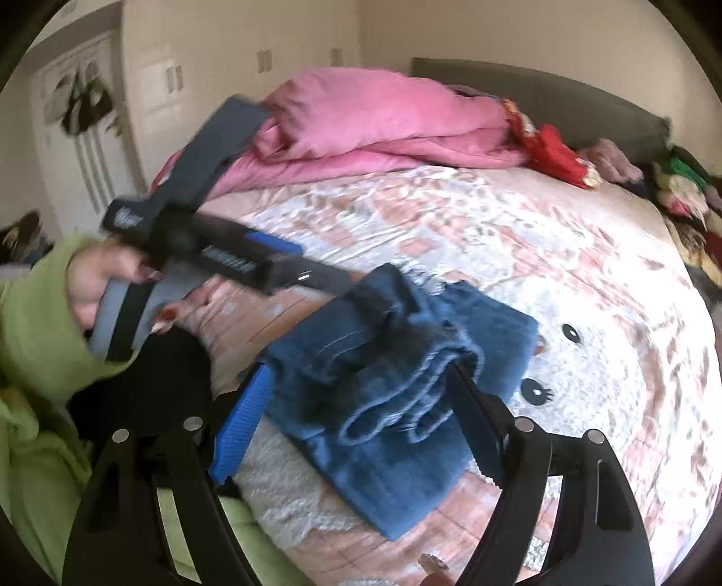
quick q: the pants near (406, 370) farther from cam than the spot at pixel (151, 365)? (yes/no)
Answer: no
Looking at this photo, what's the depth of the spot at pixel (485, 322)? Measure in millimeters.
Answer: The depth is 246 millimeters.
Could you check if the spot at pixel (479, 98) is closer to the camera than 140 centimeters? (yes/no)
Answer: yes
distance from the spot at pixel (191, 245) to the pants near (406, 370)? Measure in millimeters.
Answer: Roughly 158 millimeters.
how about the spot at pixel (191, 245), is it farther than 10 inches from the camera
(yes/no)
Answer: no
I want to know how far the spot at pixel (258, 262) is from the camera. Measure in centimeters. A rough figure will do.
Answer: I'd estimate 12 centimeters.
